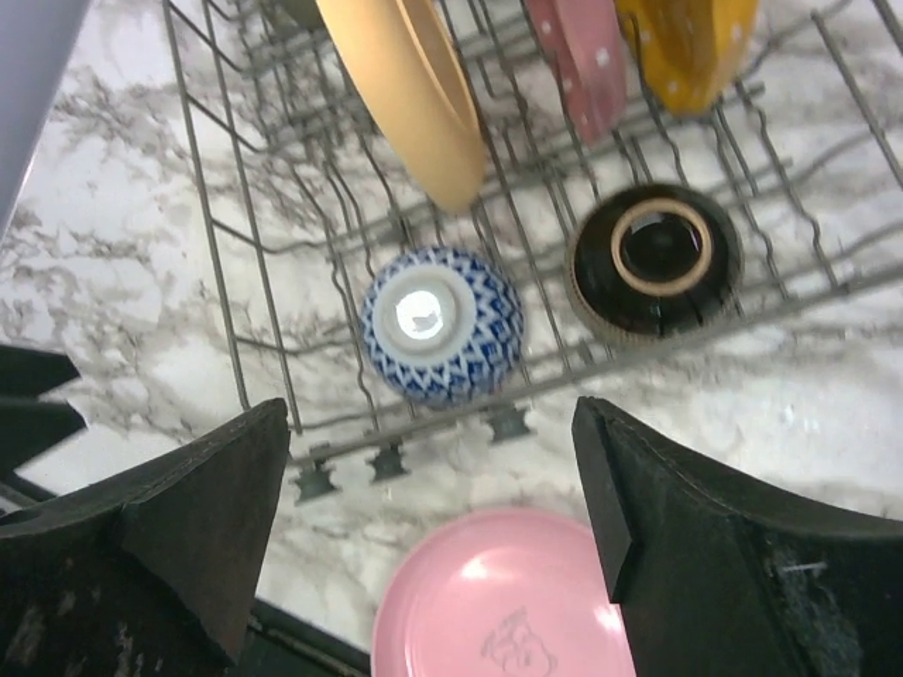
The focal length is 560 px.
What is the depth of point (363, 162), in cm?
45.0
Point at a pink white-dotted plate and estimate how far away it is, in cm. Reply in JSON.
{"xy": [579, 31], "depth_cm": 25.4}
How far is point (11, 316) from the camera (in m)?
0.531
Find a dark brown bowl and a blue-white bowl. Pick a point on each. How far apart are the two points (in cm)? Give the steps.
Dark brown bowl: pixel (653, 254), depth ≈ 31.0 cm
Blue-white bowl: pixel (440, 313), depth ≈ 34.4 cm
Difference across the image ≈ 12.5 cm
Depth difference = 34.4 - 31.0 = 3.4 cm
Total distance = √(difference across the image² + depth difference²) = √(12.5² + 3.4²) = 13.0 cm
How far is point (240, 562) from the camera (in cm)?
11.6
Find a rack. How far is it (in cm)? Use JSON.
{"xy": [308, 200], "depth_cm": 46.0}
